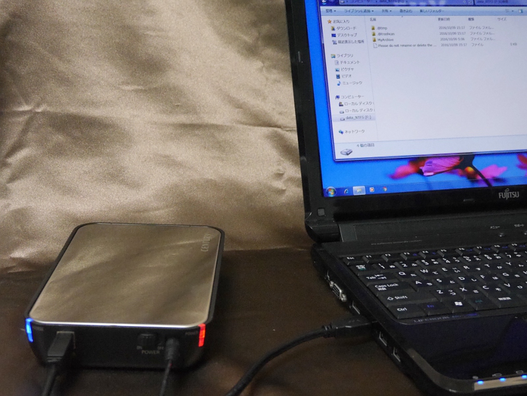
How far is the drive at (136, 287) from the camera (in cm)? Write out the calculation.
Edges: (24, 316), (213, 314)
Physical size ≈ 14.8 cm
Apparent size = sqrt((213 - 24)^2 + (316 - 314)^2) = 189 px
Focal length ≈ 820 px
Distance = focal length * physical size / apparent size = 820 * 14.8 / 189 = 64.2 cm
